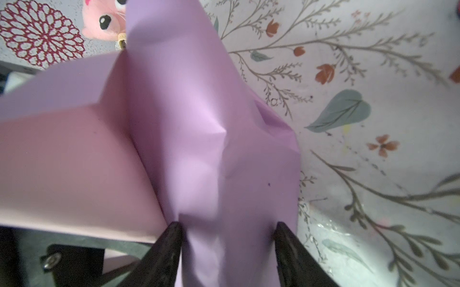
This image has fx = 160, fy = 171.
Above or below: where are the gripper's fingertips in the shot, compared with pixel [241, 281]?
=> In the shot, the gripper's fingertips are above pixel [241, 281].
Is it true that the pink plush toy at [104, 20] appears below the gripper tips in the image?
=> No.
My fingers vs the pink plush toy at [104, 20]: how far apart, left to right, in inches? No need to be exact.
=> The side-to-side move that centers the gripper on the pink plush toy at [104, 20] is 9 in left.
